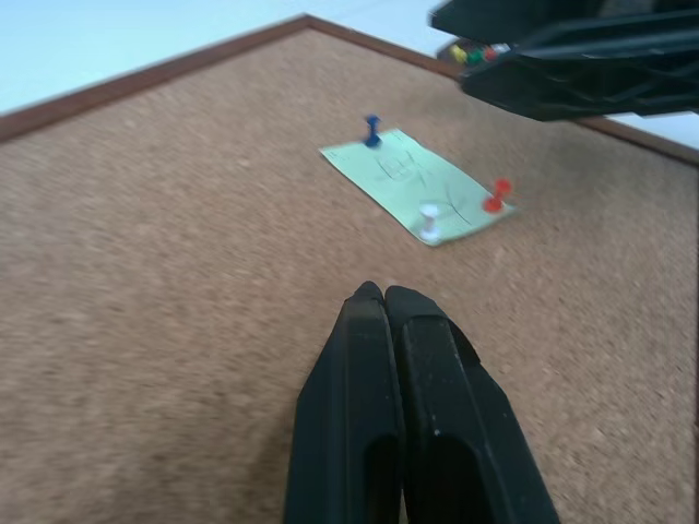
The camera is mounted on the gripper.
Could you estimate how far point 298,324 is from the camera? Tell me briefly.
Point 298,324 is at a depth of 128 millimetres.
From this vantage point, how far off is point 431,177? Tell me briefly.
Point 431,177 lies at roughly 191 millimetres from the camera.
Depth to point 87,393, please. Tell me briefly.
From the viewpoint of this photo, point 87,393 is 106 millimetres away.
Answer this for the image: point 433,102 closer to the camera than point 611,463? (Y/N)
N
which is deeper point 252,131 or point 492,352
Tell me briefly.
For point 252,131 versus point 492,352, the deeper object is point 252,131.
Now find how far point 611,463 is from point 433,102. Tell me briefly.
As the crow flies, point 433,102 to point 611,463 is 200 millimetres.
